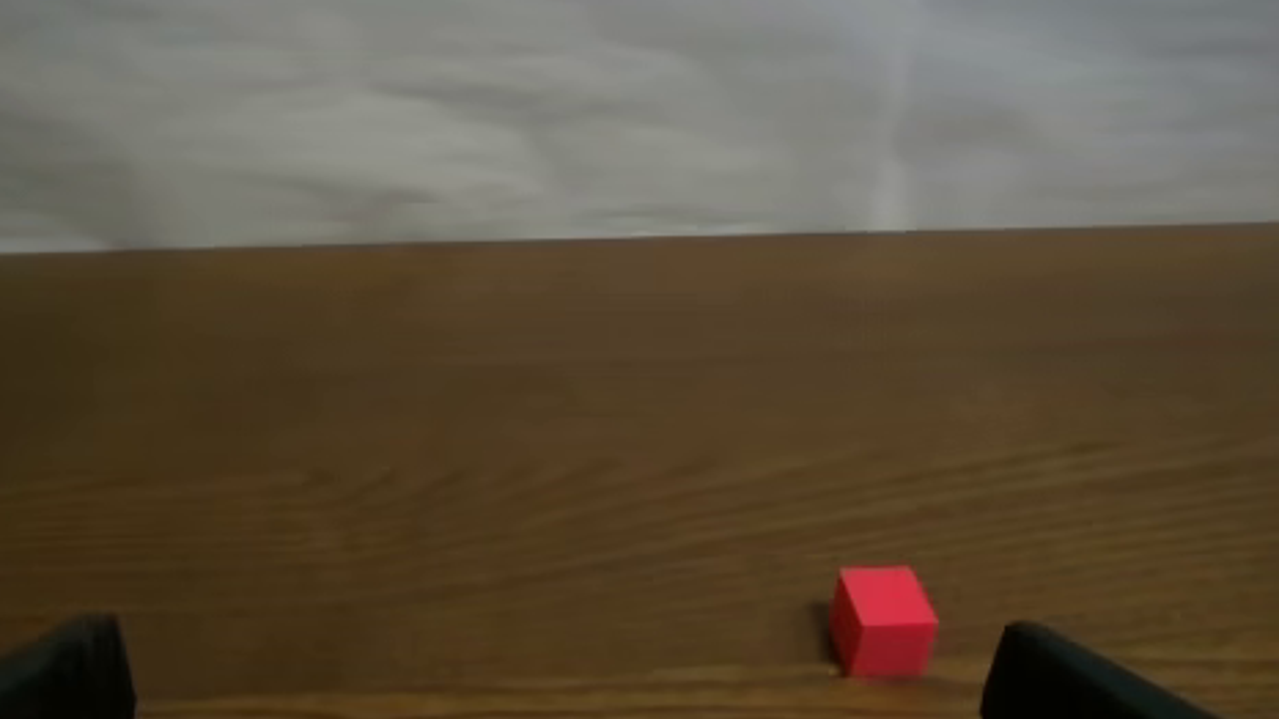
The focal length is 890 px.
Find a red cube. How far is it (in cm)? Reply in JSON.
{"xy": [885, 621], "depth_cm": 29.7}
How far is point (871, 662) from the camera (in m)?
0.305
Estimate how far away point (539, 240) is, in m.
0.653
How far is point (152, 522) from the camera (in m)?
0.385
